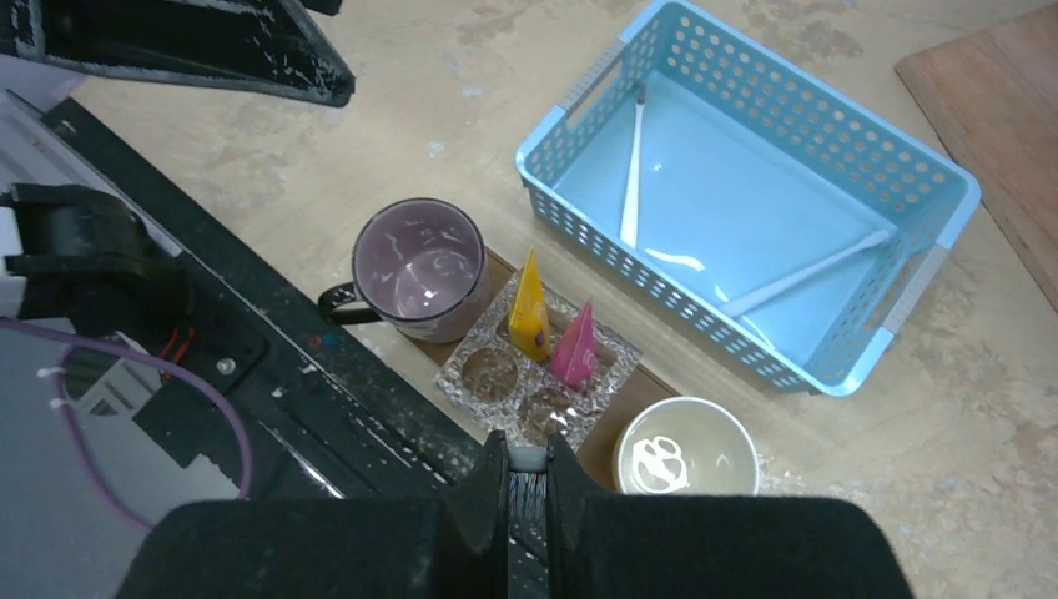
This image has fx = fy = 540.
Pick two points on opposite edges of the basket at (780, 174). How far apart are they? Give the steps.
Real span: about 29.6 cm
Opposite edges: (576, 83), (912, 307)
Span in pixels = sqrt((912 - 576)^2 + (307 - 83)^2) = 404 px
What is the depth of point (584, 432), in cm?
33.7
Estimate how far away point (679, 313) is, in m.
0.446
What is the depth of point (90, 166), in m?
0.522
